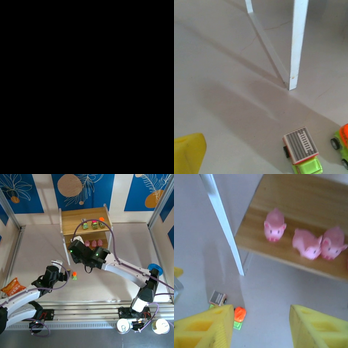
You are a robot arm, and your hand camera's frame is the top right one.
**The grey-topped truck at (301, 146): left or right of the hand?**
It's right for the grey-topped truck at (301, 146).

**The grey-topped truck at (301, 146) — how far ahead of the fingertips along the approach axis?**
The grey-topped truck at (301, 146): 3.2 cm.

